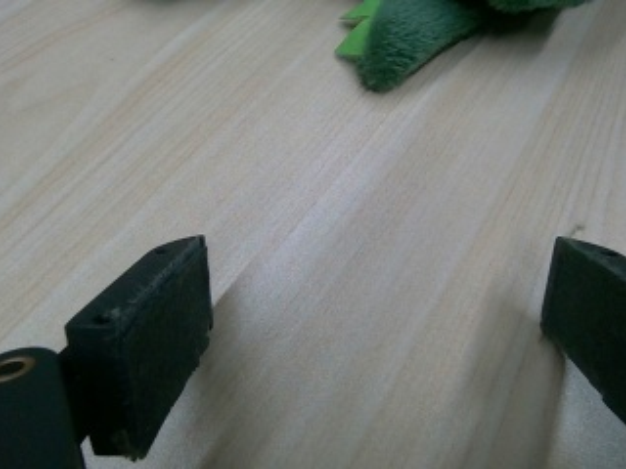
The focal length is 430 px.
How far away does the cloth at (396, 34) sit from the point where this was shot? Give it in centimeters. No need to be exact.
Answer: 13 cm
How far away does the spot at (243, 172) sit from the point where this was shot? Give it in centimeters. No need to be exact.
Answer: 13 cm
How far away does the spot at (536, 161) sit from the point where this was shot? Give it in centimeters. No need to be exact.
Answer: 12 cm
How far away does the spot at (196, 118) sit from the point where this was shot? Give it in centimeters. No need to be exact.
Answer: 14 cm
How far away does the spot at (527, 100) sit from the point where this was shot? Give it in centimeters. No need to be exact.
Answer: 13 cm
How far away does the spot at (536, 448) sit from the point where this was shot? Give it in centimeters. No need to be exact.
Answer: 9 cm
